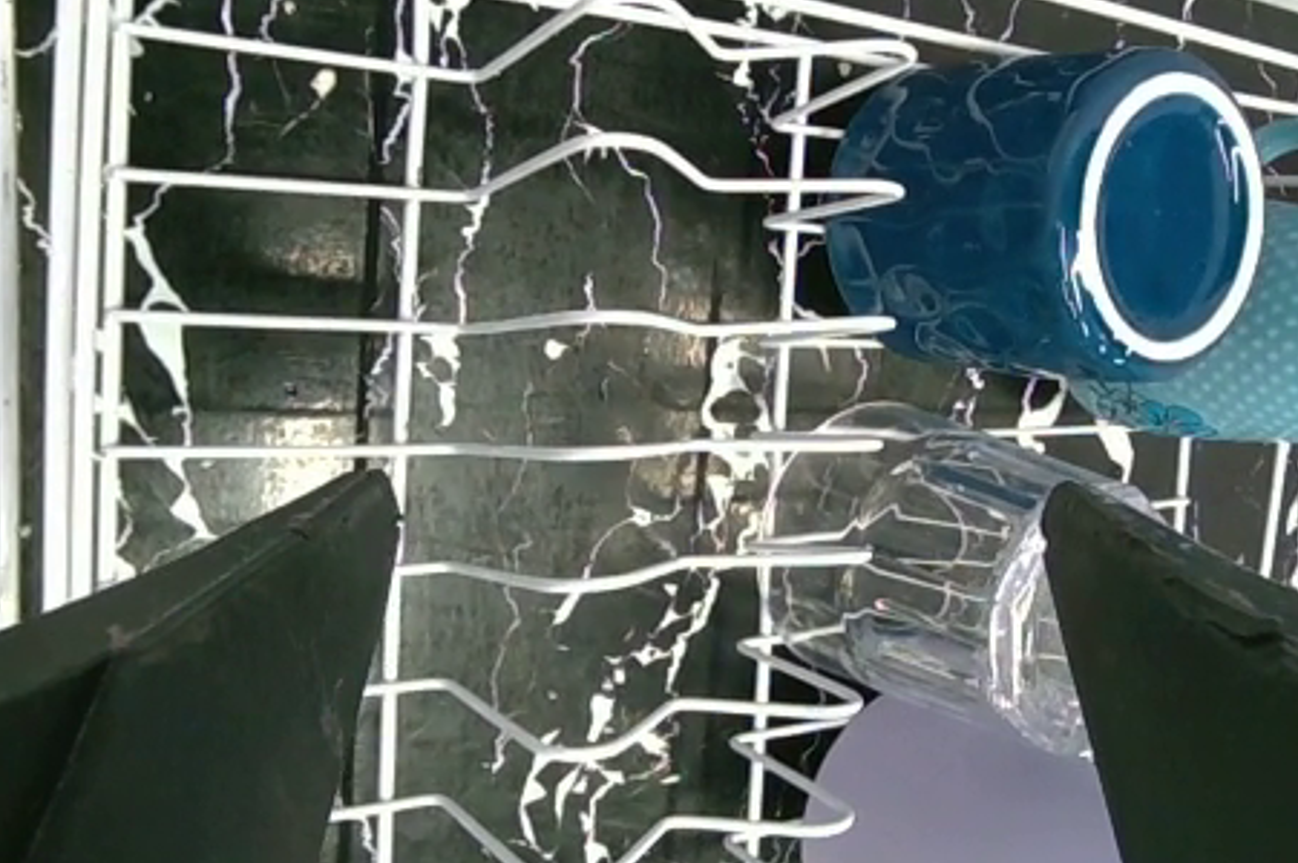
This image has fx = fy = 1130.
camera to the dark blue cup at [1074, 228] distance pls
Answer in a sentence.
Relative to the camera, the dark blue cup at [1074, 228] sits at a depth of 25.6 centimeters.
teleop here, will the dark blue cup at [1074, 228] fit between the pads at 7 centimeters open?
no
